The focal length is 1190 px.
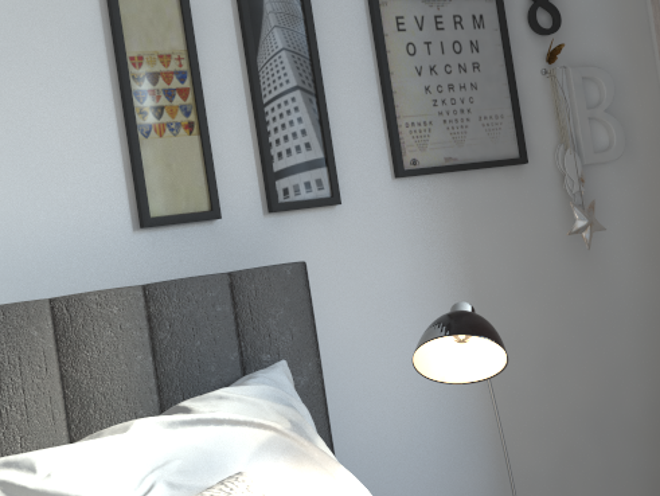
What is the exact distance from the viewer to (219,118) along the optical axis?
2.41m

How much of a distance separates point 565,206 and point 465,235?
0.30 metres

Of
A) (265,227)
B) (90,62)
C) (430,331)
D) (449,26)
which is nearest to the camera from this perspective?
(430,331)

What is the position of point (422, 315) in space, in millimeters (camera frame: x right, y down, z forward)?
(204, 147, 2609)

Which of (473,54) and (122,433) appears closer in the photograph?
(122,433)

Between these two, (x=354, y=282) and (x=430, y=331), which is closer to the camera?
(x=430, y=331)

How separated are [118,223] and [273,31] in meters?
0.53

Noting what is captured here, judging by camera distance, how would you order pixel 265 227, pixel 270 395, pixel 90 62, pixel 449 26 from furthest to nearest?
pixel 449 26, pixel 265 227, pixel 90 62, pixel 270 395

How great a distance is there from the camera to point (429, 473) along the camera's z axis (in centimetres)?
258

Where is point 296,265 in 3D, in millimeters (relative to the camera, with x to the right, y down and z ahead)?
(-64, 33, 2286)

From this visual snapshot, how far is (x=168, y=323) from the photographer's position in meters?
2.15

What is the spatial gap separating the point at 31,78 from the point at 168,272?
1.46 feet

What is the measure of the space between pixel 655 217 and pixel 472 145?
0.58 metres

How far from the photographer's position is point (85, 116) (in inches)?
89.8

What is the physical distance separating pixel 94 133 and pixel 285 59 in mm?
444

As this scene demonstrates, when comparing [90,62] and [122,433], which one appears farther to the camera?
[90,62]

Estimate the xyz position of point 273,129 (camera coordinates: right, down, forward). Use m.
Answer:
(-0.12, -0.24, 2.46)

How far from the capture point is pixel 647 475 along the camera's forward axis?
2.88 metres

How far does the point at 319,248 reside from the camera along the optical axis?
8.20ft

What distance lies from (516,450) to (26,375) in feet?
3.87

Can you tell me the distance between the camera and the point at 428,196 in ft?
8.68

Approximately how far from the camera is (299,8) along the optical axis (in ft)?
8.26

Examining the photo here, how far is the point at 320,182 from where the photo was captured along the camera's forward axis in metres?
2.50
